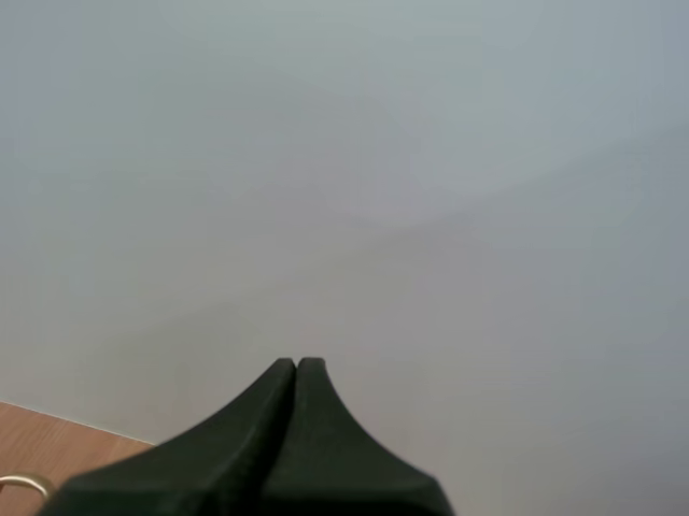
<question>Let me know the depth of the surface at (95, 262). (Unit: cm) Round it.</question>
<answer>33cm.</answer>
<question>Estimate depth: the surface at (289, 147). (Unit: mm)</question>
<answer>246mm.</answer>
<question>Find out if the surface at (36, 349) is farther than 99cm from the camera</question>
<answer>Nope.</answer>
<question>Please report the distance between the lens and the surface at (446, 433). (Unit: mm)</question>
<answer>348mm.</answer>
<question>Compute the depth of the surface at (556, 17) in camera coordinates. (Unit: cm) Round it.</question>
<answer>19cm.</answer>
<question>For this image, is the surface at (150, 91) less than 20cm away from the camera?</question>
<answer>Nope.</answer>
